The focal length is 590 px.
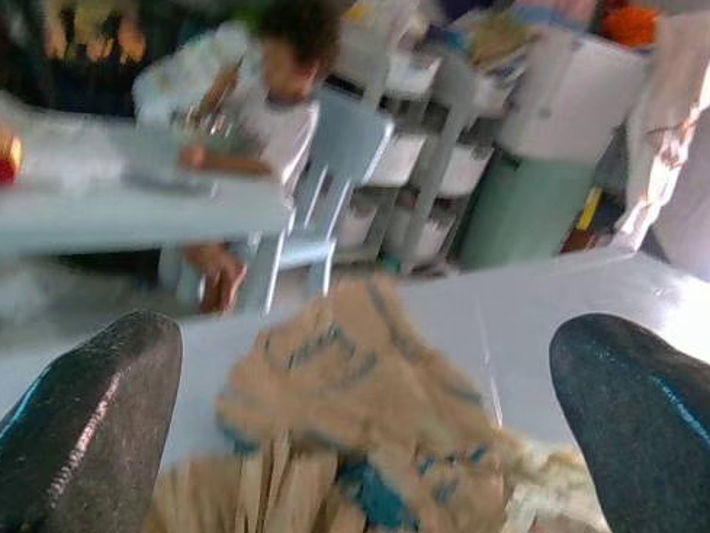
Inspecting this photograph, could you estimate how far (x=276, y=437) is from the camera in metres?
0.212

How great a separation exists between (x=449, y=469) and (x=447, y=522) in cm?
2.3

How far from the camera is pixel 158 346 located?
0.289 ft

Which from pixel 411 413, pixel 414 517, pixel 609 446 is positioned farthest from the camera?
pixel 411 413

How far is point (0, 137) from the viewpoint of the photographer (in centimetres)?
89.9

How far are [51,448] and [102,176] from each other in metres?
1.104

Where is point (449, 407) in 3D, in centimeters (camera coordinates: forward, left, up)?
(24.8, -3.9, -5.9)

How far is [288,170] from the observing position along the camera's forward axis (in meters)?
1.322

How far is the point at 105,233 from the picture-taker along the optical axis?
929 millimetres

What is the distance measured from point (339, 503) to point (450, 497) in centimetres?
4.1

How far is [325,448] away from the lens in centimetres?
21.1

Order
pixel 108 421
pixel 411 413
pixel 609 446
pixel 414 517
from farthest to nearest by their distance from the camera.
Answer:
pixel 411 413
pixel 414 517
pixel 609 446
pixel 108 421

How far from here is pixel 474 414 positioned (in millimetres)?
248

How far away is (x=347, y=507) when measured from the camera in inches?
7.50

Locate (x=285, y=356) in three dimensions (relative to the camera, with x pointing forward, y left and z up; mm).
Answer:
(254, 31, -39)

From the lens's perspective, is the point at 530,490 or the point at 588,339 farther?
the point at 530,490

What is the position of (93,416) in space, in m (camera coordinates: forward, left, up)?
(0.065, 0.030, -0.017)

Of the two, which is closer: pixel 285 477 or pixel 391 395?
pixel 285 477

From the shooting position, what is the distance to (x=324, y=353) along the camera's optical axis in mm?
258

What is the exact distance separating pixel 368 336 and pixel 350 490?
85mm

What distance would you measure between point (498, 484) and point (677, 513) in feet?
0.508

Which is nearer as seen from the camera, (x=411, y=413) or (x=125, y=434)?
(x=125, y=434)
